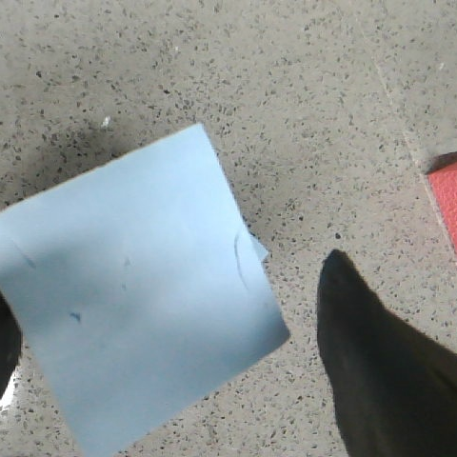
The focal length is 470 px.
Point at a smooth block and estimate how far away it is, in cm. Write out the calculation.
Location: (127, 270)
Endpoints: (82, 175), (199, 398)
Size in the image = sqrt((199 - 82)^2 + (398 - 175)^2) = 252 px
Physical size ≈ 5.8 cm
Distance = focal length * physical size / size in the image = 470 * 5.8 / 252 = 10.8 cm
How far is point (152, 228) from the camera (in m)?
0.11
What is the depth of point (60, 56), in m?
0.22
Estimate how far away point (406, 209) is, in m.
0.26
